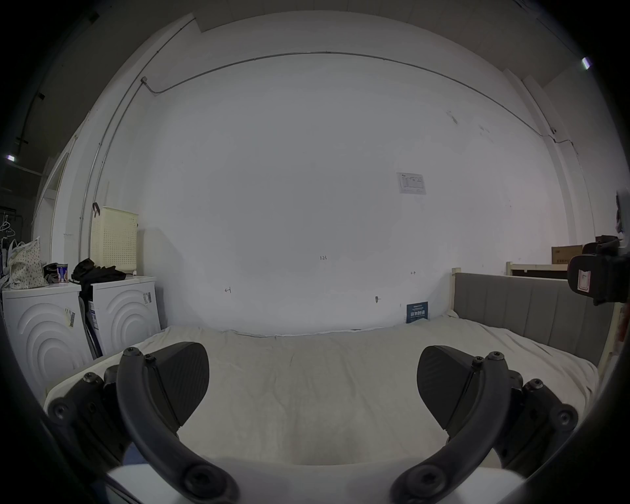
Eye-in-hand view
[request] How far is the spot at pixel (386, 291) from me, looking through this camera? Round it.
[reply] 114cm.
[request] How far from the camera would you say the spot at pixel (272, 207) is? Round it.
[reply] 116cm.
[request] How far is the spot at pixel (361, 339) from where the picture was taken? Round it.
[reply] 92cm.
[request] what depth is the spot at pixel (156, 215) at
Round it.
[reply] 117cm.
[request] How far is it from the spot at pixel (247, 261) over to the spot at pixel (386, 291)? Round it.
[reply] 92cm.
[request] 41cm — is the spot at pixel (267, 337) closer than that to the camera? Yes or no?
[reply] No.
